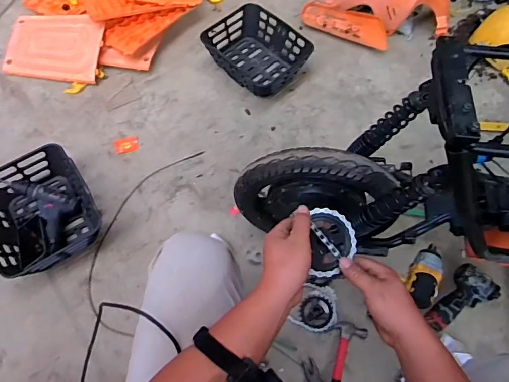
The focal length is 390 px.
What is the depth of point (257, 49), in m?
1.333
